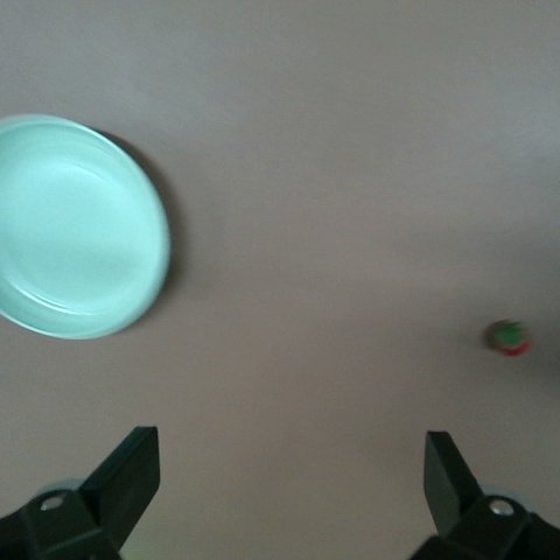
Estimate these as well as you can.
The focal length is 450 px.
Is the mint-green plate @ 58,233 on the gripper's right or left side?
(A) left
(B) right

A

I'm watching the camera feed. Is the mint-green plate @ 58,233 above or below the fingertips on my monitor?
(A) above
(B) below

A

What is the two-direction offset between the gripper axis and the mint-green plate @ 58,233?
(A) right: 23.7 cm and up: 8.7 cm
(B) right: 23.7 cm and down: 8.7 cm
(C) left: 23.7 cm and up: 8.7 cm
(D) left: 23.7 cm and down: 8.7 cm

C

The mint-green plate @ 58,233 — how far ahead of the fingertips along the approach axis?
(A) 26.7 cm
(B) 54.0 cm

A

